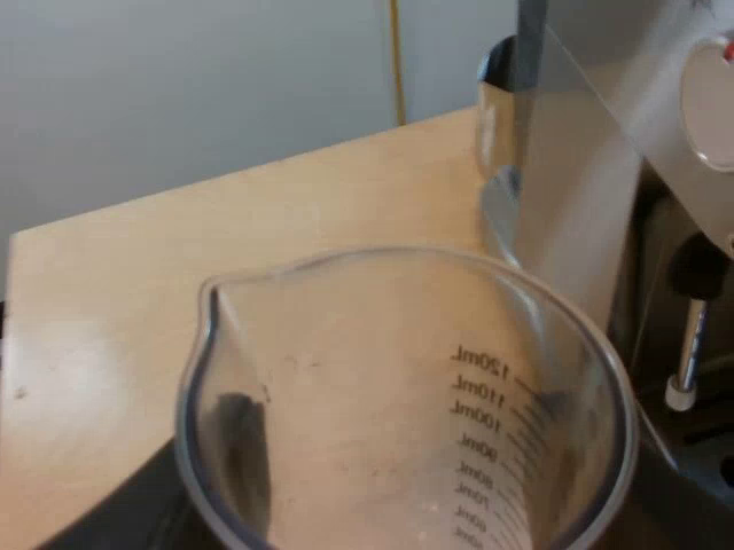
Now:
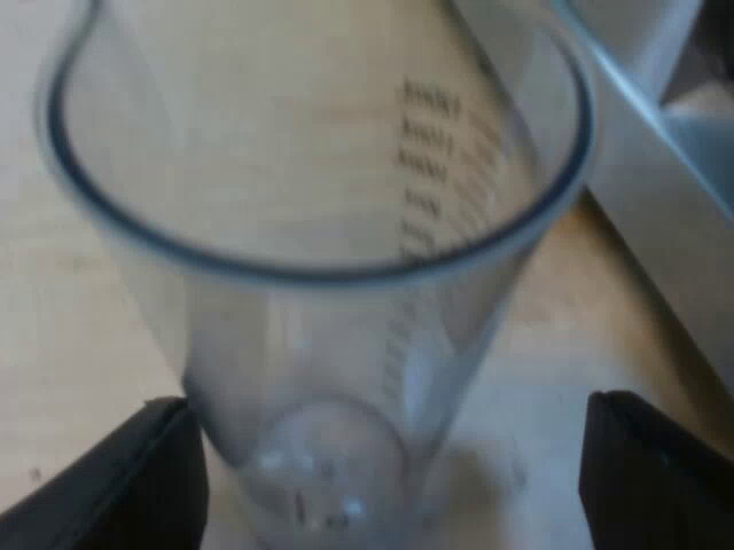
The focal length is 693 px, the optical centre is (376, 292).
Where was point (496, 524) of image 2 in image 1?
out of view
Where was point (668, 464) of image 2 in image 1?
on the gripper
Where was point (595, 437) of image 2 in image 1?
on the gripper
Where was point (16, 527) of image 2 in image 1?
on the gripper
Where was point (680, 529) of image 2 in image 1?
on the gripper
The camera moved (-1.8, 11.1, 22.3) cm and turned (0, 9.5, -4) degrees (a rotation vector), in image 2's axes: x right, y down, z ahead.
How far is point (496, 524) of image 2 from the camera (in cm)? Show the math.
In image 1: out of view, so can't triangulate
Depth ≈ 15.6 cm
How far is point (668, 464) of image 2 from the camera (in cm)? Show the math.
In image 1: it moves with the camera, so can't triangulate
Depth ≈ 9.0 cm
